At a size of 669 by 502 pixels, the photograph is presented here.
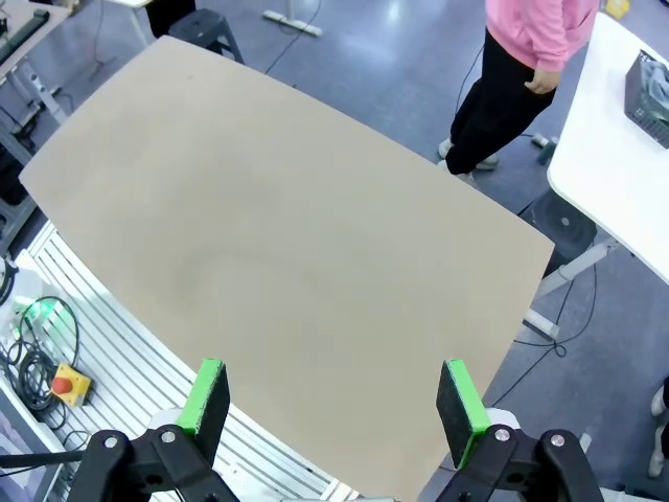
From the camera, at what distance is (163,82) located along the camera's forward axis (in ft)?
2.774

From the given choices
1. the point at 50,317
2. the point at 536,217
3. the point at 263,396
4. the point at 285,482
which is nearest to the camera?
the point at 263,396

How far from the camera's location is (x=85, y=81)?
2110 mm

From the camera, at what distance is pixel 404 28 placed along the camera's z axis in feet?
7.239

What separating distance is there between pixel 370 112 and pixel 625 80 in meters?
1.302

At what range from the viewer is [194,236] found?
690mm

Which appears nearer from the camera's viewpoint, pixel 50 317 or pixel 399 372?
pixel 399 372

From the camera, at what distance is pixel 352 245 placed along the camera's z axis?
687mm

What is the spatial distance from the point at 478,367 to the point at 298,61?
2067mm

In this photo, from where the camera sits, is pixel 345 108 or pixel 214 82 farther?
pixel 345 108

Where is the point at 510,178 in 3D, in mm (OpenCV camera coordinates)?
(897, -417, 1783)

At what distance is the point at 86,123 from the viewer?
0.804m

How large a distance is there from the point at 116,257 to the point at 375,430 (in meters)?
0.587

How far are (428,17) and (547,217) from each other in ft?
6.203

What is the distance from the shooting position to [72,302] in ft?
2.558

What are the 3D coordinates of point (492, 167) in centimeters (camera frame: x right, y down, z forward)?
(79.9, -46.7, 178.9)

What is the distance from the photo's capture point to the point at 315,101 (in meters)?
0.811

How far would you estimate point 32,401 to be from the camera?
67.8 centimetres

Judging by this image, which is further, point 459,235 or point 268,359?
point 459,235

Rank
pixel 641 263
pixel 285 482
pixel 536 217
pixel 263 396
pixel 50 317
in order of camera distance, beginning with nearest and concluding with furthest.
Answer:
pixel 263 396 < pixel 285 482 < pixel 50 317 < pixel 536 217 < pixel 641 263

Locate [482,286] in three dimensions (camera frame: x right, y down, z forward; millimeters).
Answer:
(269, 49, 663)

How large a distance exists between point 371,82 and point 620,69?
1.374 meters

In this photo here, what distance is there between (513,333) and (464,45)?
2.256 metres
